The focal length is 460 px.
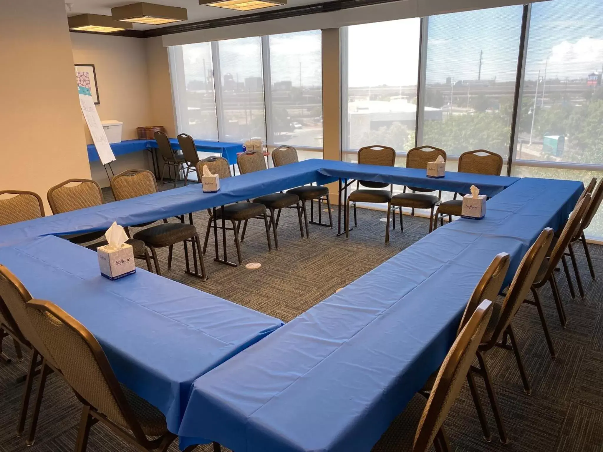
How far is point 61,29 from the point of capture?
4594 millimetres

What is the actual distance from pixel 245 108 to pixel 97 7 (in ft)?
8.03

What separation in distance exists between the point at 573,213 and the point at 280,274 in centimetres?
232

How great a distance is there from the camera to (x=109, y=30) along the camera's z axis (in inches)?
259

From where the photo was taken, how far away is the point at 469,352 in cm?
129

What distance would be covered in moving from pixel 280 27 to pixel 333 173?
251cm

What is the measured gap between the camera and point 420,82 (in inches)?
215

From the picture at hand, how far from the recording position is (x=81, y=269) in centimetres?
231

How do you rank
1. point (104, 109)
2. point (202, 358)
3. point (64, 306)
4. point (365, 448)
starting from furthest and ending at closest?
point (104, 109) > point (64, 306) > point (202, 358) > point (365, 448)

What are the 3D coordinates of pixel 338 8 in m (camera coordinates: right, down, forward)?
(0.46, -2.66, 5.58)

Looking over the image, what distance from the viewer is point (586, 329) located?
3.03m

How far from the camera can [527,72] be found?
15.5ft

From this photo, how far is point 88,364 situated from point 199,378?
353 mm

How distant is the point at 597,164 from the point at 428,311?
12.4 ft

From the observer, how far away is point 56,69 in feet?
15.1

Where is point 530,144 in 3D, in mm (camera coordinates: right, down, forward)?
(2441, -870, 4863)

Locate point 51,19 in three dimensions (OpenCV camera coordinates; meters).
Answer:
(-2.46, -2.03, 4.49)

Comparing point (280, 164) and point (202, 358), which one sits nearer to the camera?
point (202, 358)

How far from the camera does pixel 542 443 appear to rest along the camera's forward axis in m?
2.07

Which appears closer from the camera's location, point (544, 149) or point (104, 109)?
point (544, 149)

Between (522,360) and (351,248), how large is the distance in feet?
7.30

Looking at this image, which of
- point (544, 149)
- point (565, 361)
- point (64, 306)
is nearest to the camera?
point (64, 306)

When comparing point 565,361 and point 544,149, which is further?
point 544,149
